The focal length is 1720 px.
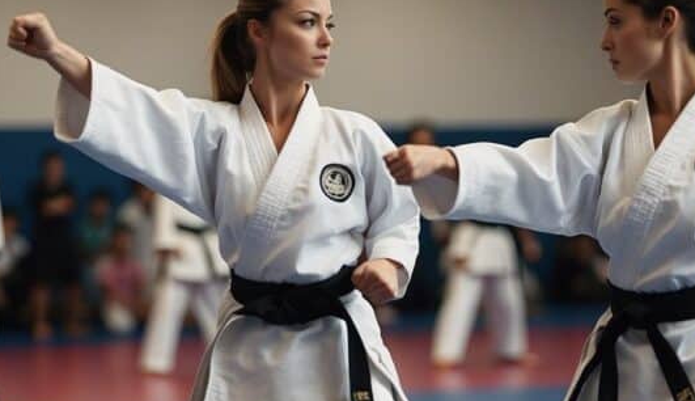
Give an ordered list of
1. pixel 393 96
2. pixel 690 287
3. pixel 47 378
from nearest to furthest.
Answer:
pixel 690 287, pixel 47 378, pixel 393 96

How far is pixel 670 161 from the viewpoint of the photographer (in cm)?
323

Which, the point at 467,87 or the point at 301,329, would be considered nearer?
the point at 301,329

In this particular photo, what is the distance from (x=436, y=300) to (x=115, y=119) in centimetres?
1323

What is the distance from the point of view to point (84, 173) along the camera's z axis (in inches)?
628

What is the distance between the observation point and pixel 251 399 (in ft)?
11.1

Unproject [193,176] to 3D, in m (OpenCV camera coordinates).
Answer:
(-0.31, -0.05, 3.46)

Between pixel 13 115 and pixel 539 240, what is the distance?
524 cm

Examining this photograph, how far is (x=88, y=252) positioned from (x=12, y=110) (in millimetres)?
1617

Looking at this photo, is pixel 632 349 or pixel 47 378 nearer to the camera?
pixel 632 349

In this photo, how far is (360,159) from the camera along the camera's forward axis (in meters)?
3.50

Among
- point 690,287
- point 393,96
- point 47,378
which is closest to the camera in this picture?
point 690,287

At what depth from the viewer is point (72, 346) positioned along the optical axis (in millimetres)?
13004

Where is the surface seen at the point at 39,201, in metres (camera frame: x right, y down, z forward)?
(-2.62, 0.01, 14.61)

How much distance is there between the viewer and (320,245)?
3.44m

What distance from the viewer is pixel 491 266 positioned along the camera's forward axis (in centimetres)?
1092

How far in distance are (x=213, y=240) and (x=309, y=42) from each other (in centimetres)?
712

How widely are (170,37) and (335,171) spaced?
12.7m

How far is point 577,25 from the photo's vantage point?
17247 millimetres

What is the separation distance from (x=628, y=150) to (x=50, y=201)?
11611 mm

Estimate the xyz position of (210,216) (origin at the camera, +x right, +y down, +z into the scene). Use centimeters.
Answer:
(-28, 3, 354)

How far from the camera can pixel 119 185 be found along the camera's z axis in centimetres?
1601

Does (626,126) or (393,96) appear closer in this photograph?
(626,126)
